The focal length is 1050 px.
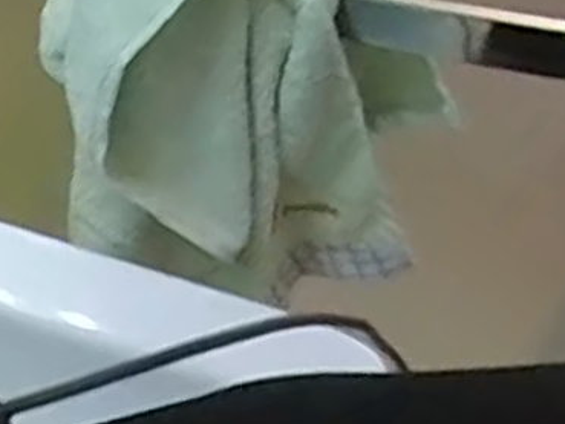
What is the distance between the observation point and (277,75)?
568 millimetres

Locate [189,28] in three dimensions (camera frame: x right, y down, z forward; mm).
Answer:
(-48, -95, 538)

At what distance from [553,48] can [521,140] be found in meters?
0.138

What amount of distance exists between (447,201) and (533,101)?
0.104 metres

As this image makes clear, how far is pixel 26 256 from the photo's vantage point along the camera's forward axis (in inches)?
24.01

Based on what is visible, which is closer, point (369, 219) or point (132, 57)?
point (132, 57)

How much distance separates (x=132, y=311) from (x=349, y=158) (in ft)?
0.498

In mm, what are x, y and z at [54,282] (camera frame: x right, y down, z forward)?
(-132, 42, 605)

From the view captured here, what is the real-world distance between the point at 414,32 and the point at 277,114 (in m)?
0.084

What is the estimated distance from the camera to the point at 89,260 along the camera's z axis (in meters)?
0.611

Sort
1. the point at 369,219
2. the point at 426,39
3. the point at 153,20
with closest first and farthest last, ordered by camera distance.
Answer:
1. the point at 153,20
2. the point at 426,39
3. the point at 369,219

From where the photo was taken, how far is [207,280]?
63.2 centimetres

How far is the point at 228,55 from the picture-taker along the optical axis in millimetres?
558

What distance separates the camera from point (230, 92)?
0.568 m

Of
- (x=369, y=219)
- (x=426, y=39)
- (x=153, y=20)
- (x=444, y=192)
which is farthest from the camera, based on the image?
(x=444, y=192)

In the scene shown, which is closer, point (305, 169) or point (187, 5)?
point (187, 5)

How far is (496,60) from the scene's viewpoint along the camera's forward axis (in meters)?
0.573

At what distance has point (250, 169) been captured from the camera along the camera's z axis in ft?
1.961

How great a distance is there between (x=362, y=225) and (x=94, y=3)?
0.213m

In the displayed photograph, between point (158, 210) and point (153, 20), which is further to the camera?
point (158, 210)

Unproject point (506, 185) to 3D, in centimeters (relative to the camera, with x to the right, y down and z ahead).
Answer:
(14.4, -1.8, 72.1)

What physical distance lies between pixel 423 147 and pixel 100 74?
0.820 ft

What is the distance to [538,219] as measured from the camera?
2.423ft
